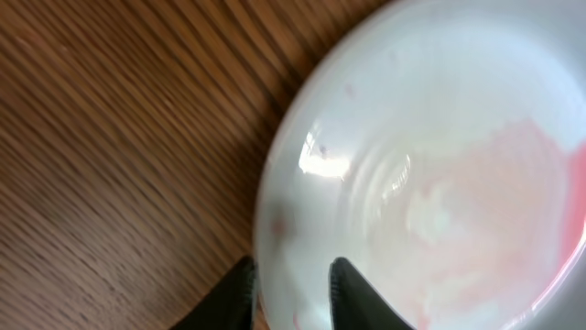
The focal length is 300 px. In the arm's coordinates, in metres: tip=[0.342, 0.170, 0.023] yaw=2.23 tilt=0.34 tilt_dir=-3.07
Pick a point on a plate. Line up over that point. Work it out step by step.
Plate: at (424, 183)
Where the gripper would land: (281, 242)
Gap right in the picture ≈ 0.059 m
Gap up in the picture ≈ 0.021 m
Picture right, in the arm's axes = (cos(yaw), sin(yaw)) = (cos(2.23), sin(2.23)) = (-0.612, 0.790)
Picture up, in the arm's axes = (-sin(yaw), cos(yaw)) = (-0.790, -0.612)
Move = gap right * picture right + gap up * picture up = 0.059 * (-0.612, 0.790) + 0.021 * (-0.790, -0.612) = (-0.053, 0.034) m
Goal = tip + move = (0.342, 0.170) + (-0.053, 0.034) = (0.289, 0.204) m
Distance to move = sqrt((-0.053)^2 + 0.034^2) = 0.063 m
Lined up already (within 0.02 m)? 0.063 >= 0.02, so no
